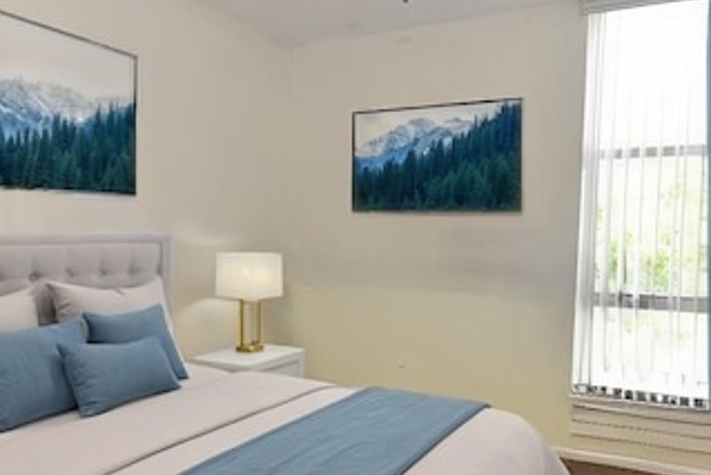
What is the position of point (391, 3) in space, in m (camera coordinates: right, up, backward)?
(0.19, 1.32, -4.06)

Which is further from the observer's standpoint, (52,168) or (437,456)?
(52,168)

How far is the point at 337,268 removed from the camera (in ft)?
15.4

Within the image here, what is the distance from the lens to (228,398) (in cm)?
273

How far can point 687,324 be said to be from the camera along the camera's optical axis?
12.2 ft

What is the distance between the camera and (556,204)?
4.06m

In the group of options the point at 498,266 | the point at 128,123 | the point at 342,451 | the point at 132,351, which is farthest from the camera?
the point at 498,266

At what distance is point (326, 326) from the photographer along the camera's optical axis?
472 cm

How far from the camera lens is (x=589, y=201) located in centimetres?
396

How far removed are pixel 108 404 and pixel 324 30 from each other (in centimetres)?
295

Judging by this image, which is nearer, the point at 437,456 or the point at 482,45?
the point at 437,456

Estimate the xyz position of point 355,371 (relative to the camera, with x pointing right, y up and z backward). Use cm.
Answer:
(-1, -92, -461)

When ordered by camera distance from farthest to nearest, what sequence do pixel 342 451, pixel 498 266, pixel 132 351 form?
pixel 498 266 → pixel 132 351 → pixel 342 451

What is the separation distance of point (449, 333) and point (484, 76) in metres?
1.57

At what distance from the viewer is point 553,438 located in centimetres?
401

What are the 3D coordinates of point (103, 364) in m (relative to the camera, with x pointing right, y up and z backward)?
(-0.96, -0.49, -2.52)

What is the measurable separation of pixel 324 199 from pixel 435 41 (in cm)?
124

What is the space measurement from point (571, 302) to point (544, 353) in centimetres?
34

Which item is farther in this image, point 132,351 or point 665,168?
point 665,168

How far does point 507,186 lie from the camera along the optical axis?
417 cm

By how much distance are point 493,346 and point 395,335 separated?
648mm

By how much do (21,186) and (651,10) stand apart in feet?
10.9

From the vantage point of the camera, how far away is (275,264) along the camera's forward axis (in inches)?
159
